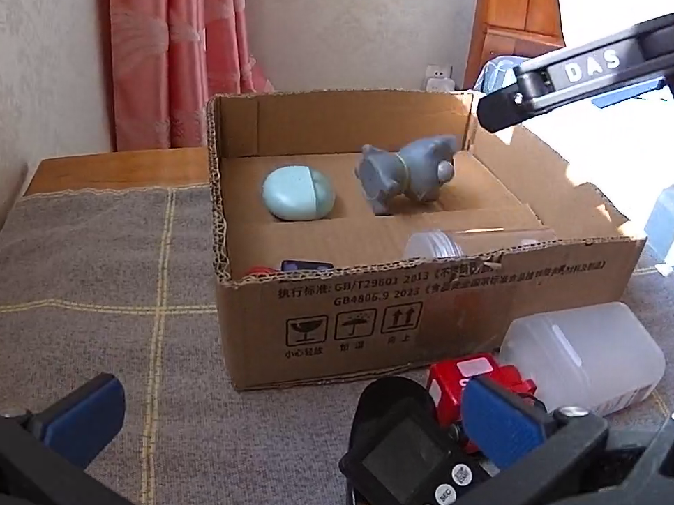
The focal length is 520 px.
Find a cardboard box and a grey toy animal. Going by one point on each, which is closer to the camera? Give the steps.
Cardboard box: pixel (382, 312), depth ~ 25.0 cm
Grey toy animal: pixel (413, 173), depth ~ 37.1 cm
Comparison: 25.0 < 37.1
Answer: cardboard box
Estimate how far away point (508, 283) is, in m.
0.26
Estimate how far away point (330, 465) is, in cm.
23.7
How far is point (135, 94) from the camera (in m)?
0.84
